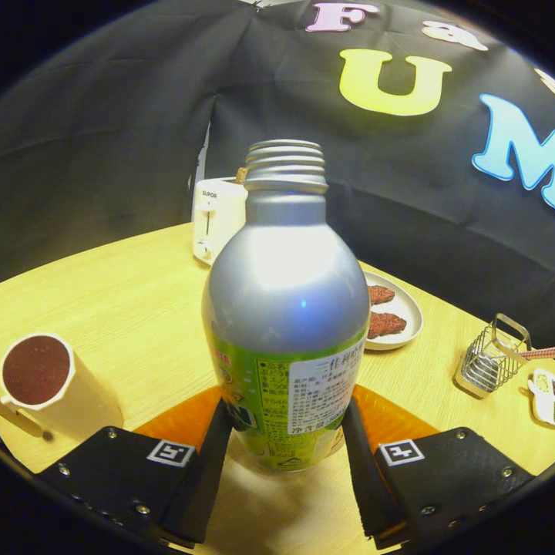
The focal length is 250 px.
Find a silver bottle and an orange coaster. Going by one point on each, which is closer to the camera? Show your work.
Silver bottle: pixel (285, 293), depth ≈ 7.2 cm
Orange coaster: pixel (177, 422), depth ≈ 9.3 cm
Compare the depths: 7.2 < 9.3
Answer: silver bottle
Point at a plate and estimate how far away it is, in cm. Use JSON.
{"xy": [408, 312], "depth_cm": 37.6}
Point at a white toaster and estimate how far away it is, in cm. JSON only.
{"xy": [215, 215], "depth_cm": 40.2}
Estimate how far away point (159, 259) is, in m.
0.49
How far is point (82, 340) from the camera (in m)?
0.27
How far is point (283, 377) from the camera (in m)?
0.08
